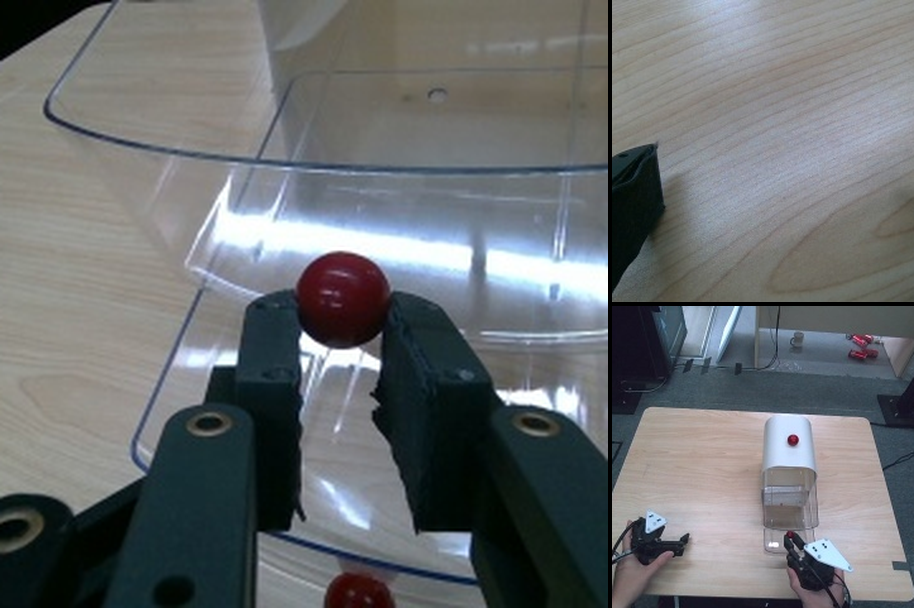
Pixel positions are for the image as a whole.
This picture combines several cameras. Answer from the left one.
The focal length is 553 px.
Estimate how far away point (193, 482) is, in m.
0.060
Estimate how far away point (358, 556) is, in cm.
17.1
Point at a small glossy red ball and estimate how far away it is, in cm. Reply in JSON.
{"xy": [343, 300], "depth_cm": 10.1}
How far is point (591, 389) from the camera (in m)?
0.199
